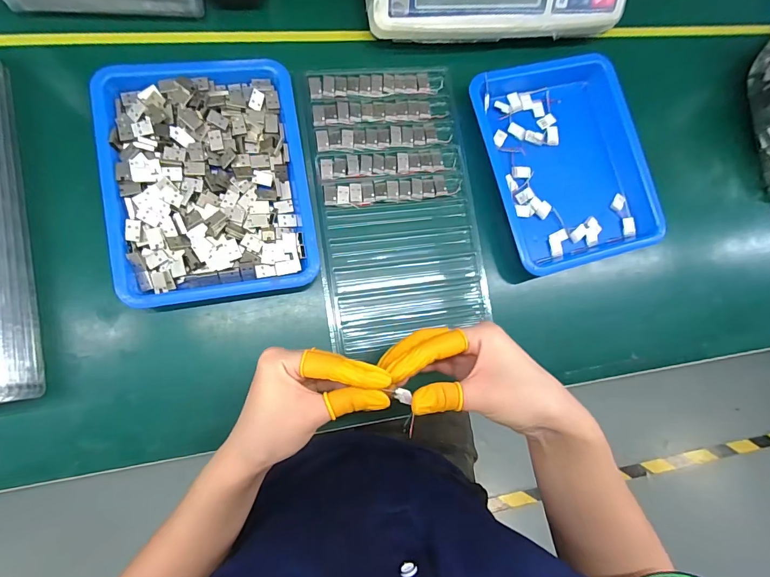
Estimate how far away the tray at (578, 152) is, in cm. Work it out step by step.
Edge pixels: (539, 62), (600, 260)
Actual size ~ 22.0 cm
Apparent size = sqrt((600 - 539)**2 + (260 - 62)**2) = 207 px
Focal length ~ 380 px
Distance = focal length * actual size / apparent size = 380 * 22.0 / 207 = 40.4 cm
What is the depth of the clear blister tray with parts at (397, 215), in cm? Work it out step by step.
Edge pixels: (335, 71), (374, 363)
Actual size ~ 29.6 cm
Apparent size = sqrt((374 - 335)**2 + (363 - 71)**2) = 295 px
Distance = focal length * actual size / apparent size = 380 * 29.6 / 295 = 38.1 cm
